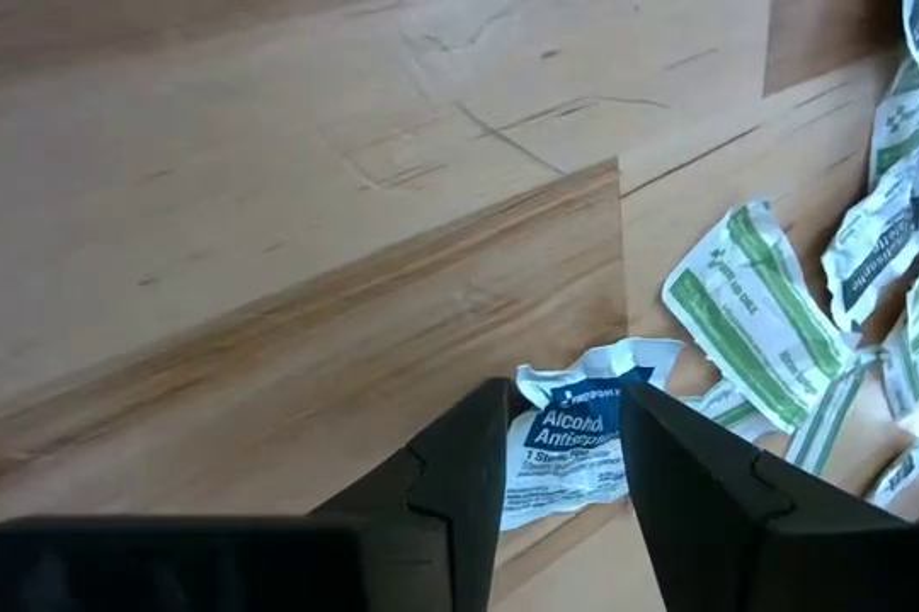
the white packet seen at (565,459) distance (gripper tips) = 0.017m.
